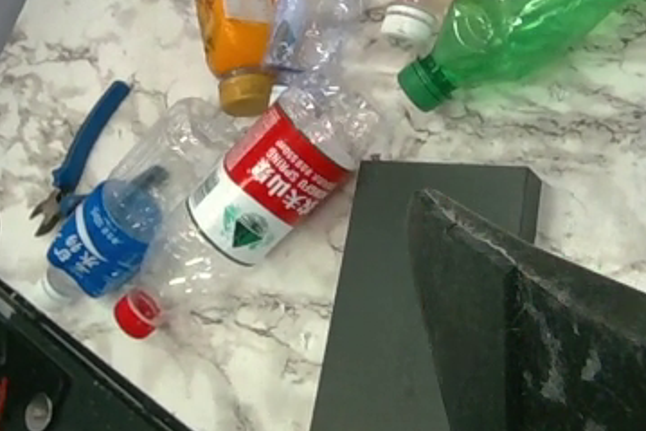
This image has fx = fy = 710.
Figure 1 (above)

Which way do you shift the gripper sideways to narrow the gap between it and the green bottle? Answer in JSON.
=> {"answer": "right"}
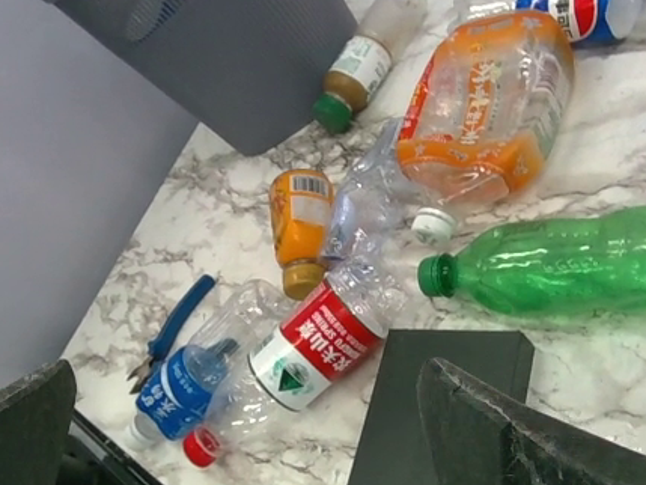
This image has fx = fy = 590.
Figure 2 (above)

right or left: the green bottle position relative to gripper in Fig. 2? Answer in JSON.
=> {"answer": "right"}
